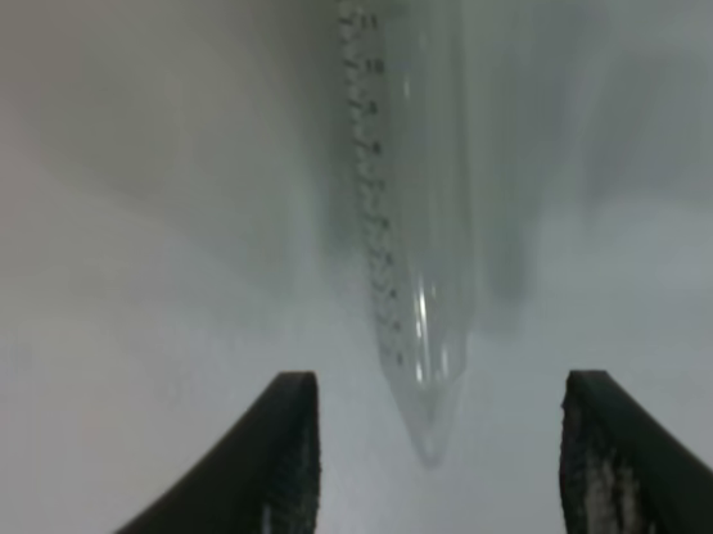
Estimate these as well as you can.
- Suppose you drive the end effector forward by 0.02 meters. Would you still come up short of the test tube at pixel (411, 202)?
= yes
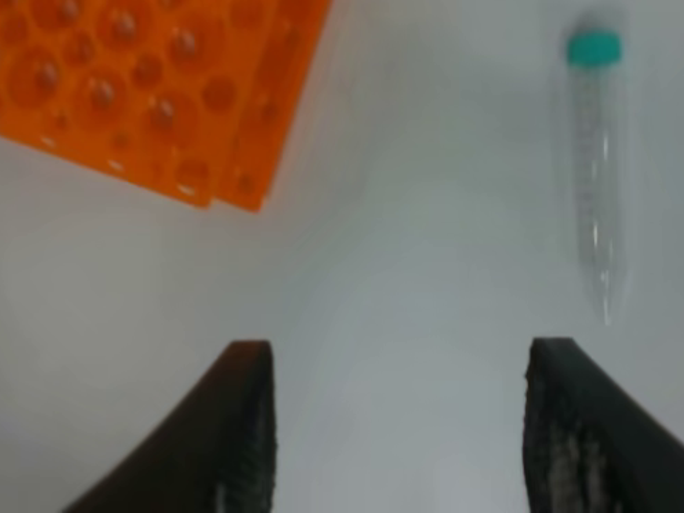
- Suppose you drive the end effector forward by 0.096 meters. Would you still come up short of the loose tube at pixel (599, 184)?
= yes
